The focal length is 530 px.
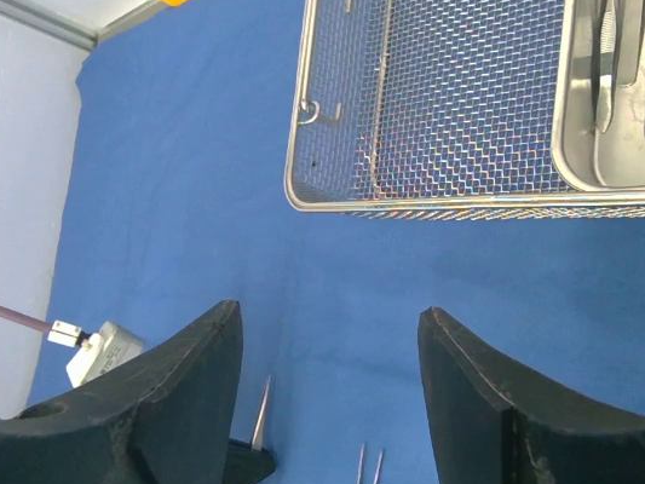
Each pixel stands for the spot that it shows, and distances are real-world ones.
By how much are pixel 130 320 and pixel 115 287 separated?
6.2 cm

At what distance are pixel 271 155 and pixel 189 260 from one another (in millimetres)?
152

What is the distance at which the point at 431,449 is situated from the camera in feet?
1.07

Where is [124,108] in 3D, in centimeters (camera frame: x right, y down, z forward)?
(-27.2, -18.3, 73.0)

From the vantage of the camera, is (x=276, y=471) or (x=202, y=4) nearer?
(x=276, y=471)

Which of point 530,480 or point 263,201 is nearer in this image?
point 530,480

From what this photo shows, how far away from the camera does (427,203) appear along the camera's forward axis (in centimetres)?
28.2

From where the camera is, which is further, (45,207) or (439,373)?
(45,207)

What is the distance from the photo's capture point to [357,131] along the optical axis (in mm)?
409

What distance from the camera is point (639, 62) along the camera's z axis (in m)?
0.28

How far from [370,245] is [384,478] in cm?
16.3

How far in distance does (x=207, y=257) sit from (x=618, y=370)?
0.39 meters

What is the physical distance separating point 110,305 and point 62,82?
1.438ft

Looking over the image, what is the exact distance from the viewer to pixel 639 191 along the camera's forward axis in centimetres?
21.3

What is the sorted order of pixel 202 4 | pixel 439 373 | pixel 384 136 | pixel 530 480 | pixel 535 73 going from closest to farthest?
pixel 530 480 < pixel 439 373 < pixel 535 73 < pixel 384 136 < pixel 202 4

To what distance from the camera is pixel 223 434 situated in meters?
0.12

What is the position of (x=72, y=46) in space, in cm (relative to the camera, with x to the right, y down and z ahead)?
(-41.8, -32.7, 89.0)

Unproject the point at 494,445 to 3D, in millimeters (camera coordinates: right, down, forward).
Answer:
(25, 30, 76)

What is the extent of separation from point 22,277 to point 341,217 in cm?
65.9

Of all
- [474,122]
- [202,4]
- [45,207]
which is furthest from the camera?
[45,207]

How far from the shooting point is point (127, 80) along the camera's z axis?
0.74 meters

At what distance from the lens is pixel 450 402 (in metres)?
0.10

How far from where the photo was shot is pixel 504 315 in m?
0.31
